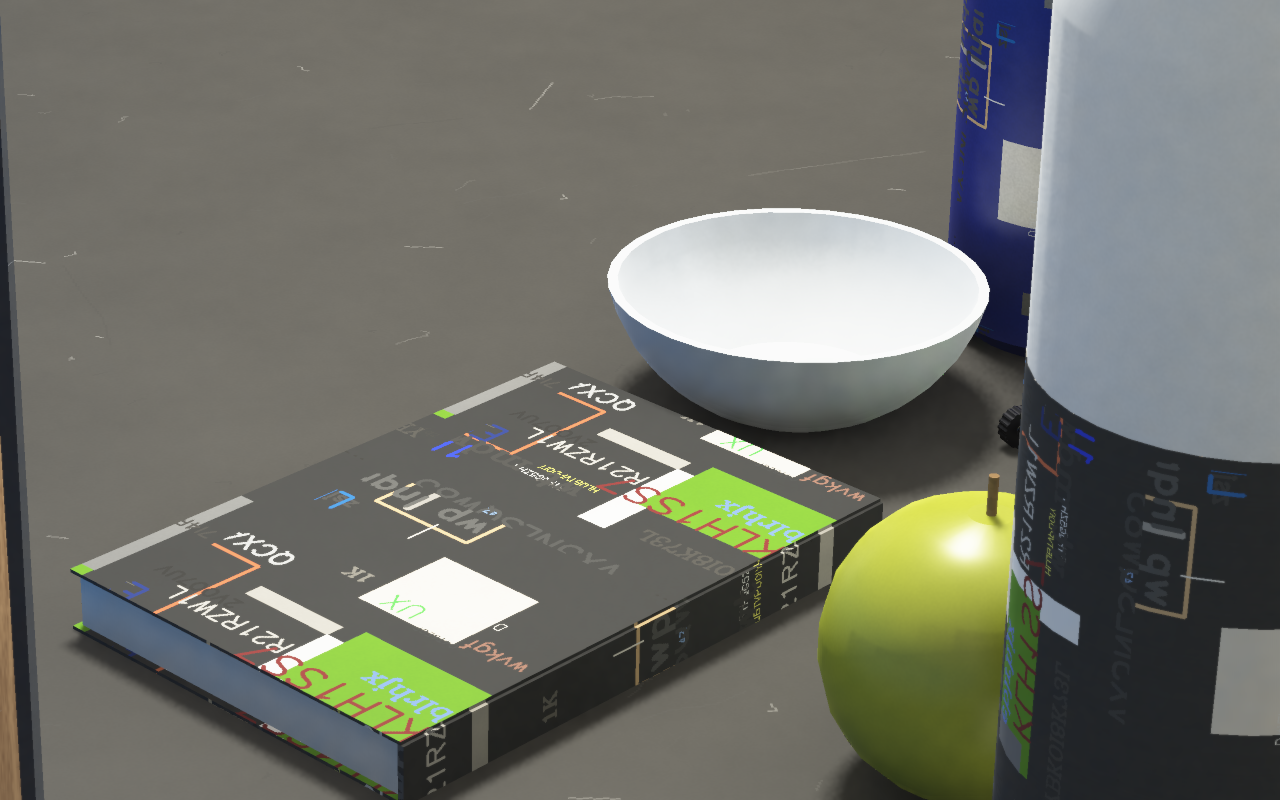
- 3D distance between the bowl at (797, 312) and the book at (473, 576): 208 mm
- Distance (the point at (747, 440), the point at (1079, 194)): 361 mm
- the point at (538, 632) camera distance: 919 mm
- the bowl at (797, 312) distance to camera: 1117 mm
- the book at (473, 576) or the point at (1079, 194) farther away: the book at (473, 576)
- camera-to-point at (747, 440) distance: 1060 mm
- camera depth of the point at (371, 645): 911 mm
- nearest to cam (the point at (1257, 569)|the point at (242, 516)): the point at (1257, 569)
